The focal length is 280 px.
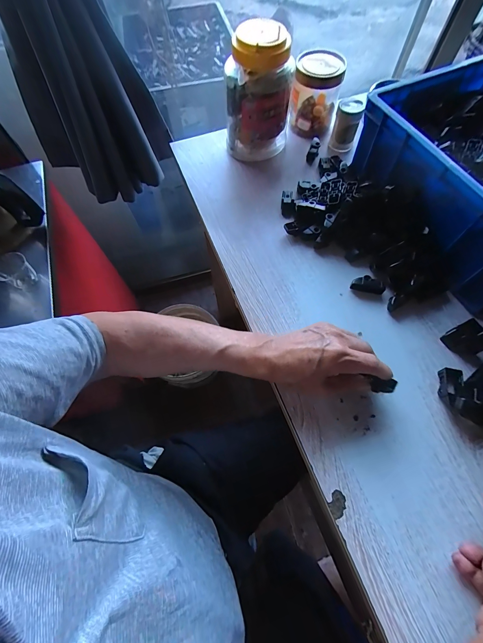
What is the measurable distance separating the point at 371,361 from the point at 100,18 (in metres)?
0.550

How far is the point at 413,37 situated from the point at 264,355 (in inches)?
36.23

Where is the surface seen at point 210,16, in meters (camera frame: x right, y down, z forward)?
(-0.125, -1.248, 1.163)

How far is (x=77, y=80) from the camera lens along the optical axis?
430 mm

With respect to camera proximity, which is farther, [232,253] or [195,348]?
[232,253]

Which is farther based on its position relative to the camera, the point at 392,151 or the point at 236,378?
the point at 236,378

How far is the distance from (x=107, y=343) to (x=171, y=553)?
0.234 metres

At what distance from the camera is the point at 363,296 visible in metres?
0.423

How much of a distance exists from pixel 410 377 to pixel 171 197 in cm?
91.6

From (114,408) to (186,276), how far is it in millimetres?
616

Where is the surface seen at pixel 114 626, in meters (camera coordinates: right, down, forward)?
(-0.090, 0.216, 0.202)

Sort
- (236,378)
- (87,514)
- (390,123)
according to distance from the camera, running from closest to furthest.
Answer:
1. (87,514)
2. (390,123)
3. (236,378)

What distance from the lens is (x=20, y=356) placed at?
0.851ft

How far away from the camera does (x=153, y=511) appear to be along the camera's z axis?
0.333m

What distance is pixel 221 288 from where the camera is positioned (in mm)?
1281

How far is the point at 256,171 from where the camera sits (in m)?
0.533

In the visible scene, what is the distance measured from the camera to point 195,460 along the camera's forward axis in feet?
1.589

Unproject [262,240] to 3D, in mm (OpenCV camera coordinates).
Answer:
(34, -134, 474)

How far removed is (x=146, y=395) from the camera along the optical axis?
100.0 centimetres

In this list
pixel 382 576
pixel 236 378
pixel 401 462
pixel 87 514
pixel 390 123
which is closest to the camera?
pixel 87 514

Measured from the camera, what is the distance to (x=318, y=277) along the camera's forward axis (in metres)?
0.439

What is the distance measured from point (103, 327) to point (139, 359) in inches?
2.23
